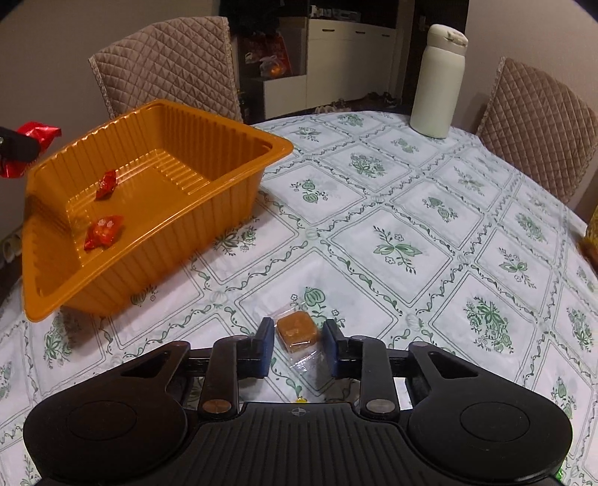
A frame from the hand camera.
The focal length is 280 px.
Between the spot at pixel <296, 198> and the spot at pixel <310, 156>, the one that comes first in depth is the spot at pixel <296, 198>.
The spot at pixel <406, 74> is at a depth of 238.6 centimeters.
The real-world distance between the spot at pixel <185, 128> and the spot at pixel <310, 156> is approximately 14.8 centimeters.
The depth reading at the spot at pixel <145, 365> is 7.3 centimeters.
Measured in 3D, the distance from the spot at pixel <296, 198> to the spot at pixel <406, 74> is 310.2 centimeters.
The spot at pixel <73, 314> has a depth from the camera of 16.8 centimeters.
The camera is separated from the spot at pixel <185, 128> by 27.0 centimeters.
